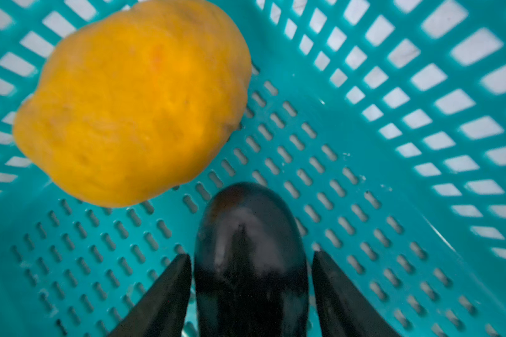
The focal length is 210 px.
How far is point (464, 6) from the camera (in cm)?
5.2
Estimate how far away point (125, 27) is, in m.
0.06
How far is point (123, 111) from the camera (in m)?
0.06
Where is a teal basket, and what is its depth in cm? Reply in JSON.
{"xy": [396, 132], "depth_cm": 9.1}
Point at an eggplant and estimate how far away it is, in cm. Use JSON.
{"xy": [252, 287], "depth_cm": 7.2}
